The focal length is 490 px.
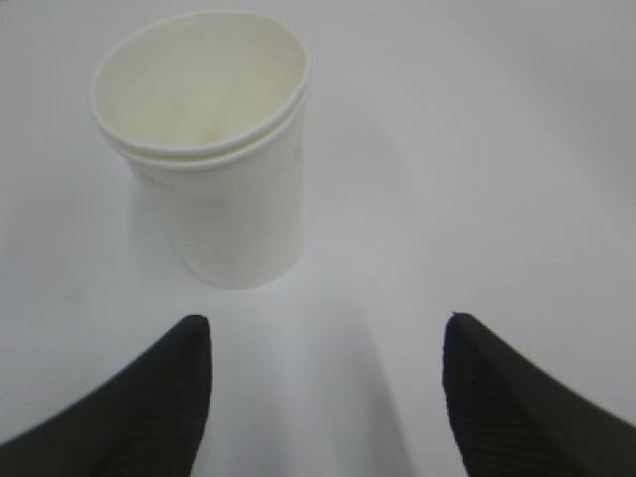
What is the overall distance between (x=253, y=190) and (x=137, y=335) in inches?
3.25

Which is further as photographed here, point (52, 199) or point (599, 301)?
point (52, 199)

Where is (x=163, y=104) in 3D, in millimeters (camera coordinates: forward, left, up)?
(178, 56, 42)

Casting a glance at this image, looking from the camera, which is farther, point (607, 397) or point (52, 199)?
point (52, 199)

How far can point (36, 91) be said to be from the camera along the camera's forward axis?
29.7cm

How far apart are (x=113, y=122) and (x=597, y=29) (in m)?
0.319

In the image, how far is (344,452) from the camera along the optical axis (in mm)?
157

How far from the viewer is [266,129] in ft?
0.433

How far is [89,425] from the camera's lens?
7.3cm

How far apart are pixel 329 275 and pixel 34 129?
7.53 inches

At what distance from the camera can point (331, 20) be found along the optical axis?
13.56 inches

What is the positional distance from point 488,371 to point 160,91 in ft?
0.464

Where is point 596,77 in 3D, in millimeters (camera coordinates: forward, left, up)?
(290, -164, 85)

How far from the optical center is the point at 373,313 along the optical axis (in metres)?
0.191

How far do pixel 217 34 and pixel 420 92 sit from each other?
0.476ft

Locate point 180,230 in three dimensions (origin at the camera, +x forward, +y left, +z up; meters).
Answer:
(0.164, 0.046, -0.003)

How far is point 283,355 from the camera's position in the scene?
0.592ft

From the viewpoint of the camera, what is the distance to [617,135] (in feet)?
0.833

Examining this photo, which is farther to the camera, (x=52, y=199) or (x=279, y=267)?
(x=52, y=199)

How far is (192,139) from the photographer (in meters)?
0.196

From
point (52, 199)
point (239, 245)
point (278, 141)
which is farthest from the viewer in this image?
point (52, 199)

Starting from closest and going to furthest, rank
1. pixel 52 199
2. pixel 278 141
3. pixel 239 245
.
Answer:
1. pixel 278 141
2. pixel 239 245
3. pixel 52 199

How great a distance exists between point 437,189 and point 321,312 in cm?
8.7
